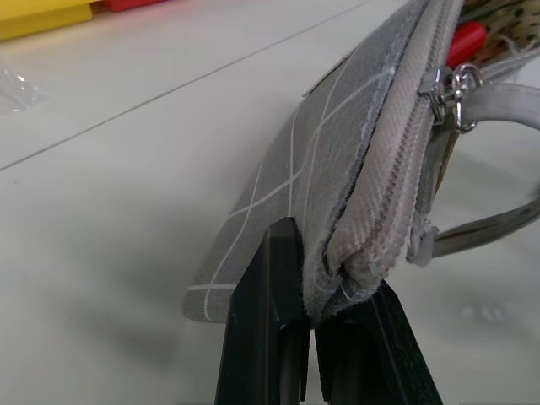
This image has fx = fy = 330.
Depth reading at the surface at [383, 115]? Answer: 6.9 cm
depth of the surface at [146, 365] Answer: 13.2 cm
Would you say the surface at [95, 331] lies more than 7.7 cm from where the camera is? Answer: yes
